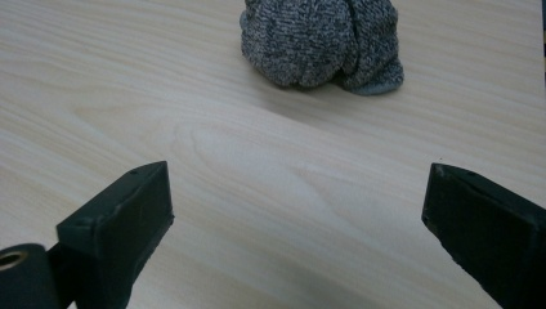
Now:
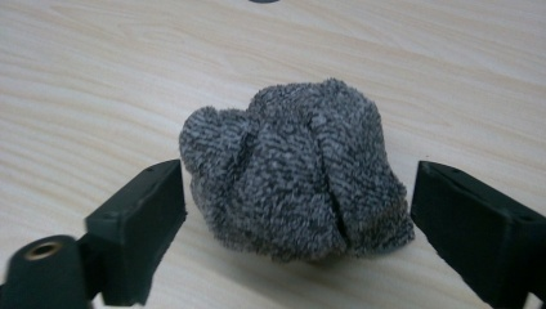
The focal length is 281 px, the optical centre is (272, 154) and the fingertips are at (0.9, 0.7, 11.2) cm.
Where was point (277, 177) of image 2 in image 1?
out of view
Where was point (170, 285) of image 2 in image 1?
[211, 111]
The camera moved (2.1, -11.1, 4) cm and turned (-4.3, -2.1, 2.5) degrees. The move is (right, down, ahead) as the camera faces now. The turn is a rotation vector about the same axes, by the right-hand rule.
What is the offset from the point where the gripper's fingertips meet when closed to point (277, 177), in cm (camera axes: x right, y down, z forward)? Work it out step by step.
Same point in image 1: out of view, so can't triangulate
Depth by eye ≈ 10.2 cm
Right of the camera = (x − centre x) × depth ÷ focal length = (277 − 272) × 10.2 ÷ 281 = 0.2 cm
Down from the camera = (y − centre y) × depth ÷ focal length = (177 − 154) × 10.2 ÷ 281 = 0.8 cm
From the fingertips = (right, down, depth) − fingertips = (0.2, 0.8, 10.2) − (0.9, 0.7, 11.2) = (-0.7, 0.1, -1.0) cm
Between the fingers? yes
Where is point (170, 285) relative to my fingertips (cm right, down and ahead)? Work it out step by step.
Same point in image 1: (211, 111)
Lens distortion: small
Corrected for the turn = (211, 111) rotated by (4.3, 2.1, -2.5) degrees = (219, 92)
Parallax in y = 92 − 285 = -193 px
Pixels from centre = 92 − 154 = -62 px
Depth = (focal length × move down − pixels from centre × move ahead) ÷ parallax = (281 × (-11.1) − (-62) × 4) ÷ (-193) = (-3119.1 − (-248)) ÷ (-193) = -2871.1 ÷ (-193) = 14.9 cm
Right of the camera = (x − centre x) × depth ÷ focal length = (170 − 272) × 14.9 ÷ 281 = -5.4 cm
Down from the camera = (y − centre y) × depth ÷ focal length = (285 − 154) × 14.9 ÷ 281 = 6.9 cm
From the fingertips = (right, down, depth) − fingertips = (-5.4, 6.9, 14.9) − (0.9, 0.7, 11.2) = (-6.3, 6.2, 3.7) cm
Between the fingers? no
